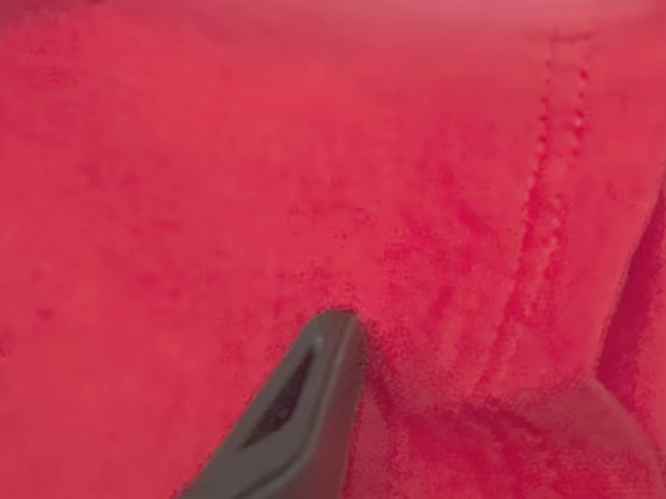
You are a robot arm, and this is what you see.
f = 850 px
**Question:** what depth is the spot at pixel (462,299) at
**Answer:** Approximately 0.099 m.

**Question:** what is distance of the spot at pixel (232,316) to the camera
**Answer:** Approximately 0.110 m.

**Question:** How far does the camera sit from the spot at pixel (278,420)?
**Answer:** I'd estimate 0.090 m.

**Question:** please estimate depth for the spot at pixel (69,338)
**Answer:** Looks like 0.118 m.

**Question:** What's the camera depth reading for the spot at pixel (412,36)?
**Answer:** Depth: 0.114 m.

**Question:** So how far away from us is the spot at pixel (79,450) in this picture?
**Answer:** Roughly 0.112 m from the viewpoint.

